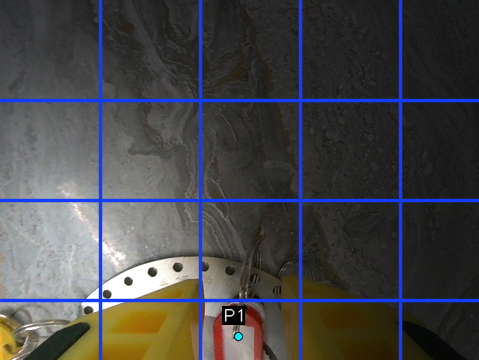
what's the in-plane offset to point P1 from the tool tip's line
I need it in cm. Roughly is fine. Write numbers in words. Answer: Zero centimetres left / four centimetres down
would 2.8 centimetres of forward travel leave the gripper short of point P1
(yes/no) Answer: No
